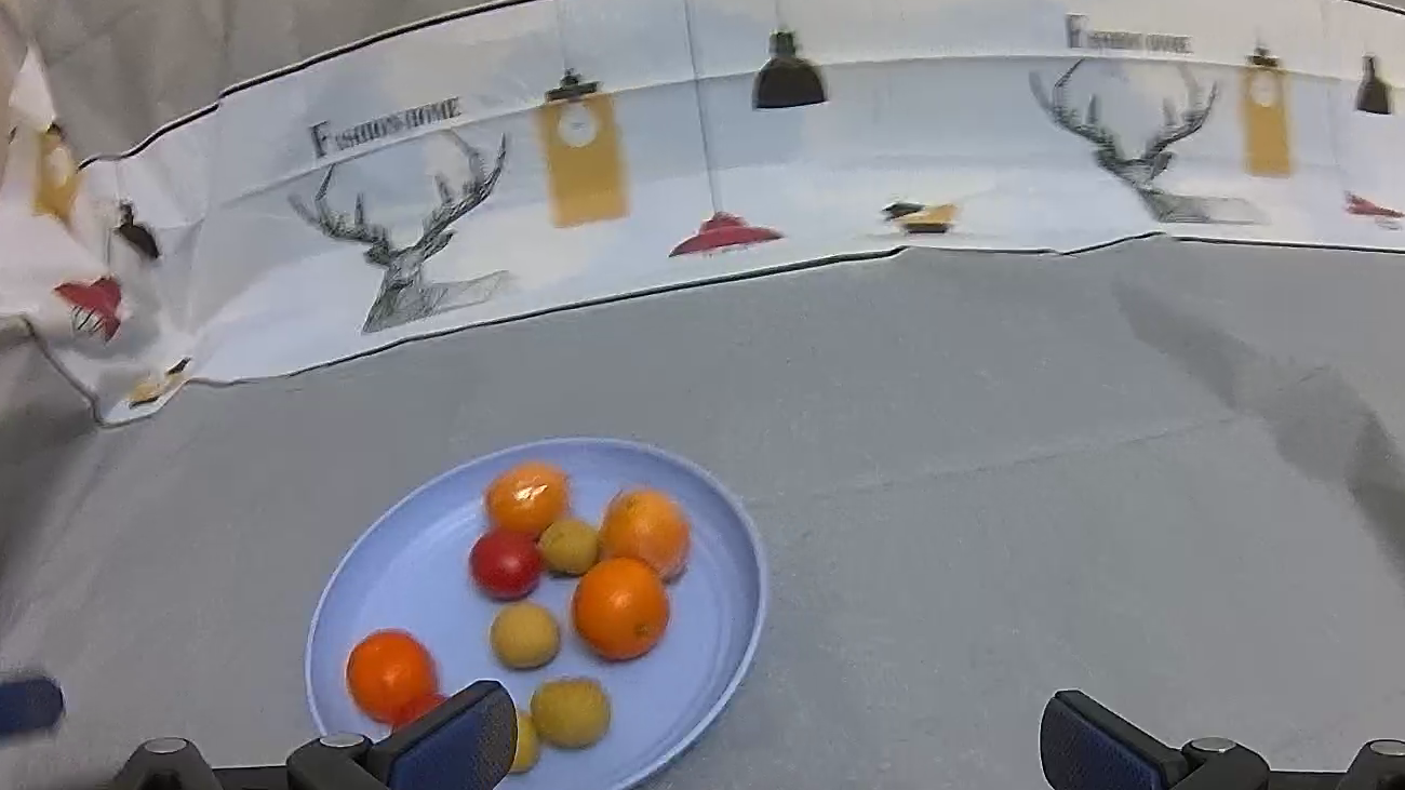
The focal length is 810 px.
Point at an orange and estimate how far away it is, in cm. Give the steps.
Pixel: (621, 600)
Edge pixels: (587, 573), (656, 642)
Size in pixels = sqrt((656 - 587)**2 + (642 - 573)**2) = 98 px
Real size ~ 3.7 cm
Distance from the camera = focal length * real size / size in pixels = 810 * 3.7 / 98 = 30.6 cm
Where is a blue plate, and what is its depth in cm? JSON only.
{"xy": [405, 571], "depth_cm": 34.9}
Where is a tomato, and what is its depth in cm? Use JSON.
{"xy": [502, 561], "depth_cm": 33.0}
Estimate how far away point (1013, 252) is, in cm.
52.8
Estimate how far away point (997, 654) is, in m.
0.305
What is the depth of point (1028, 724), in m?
0.282
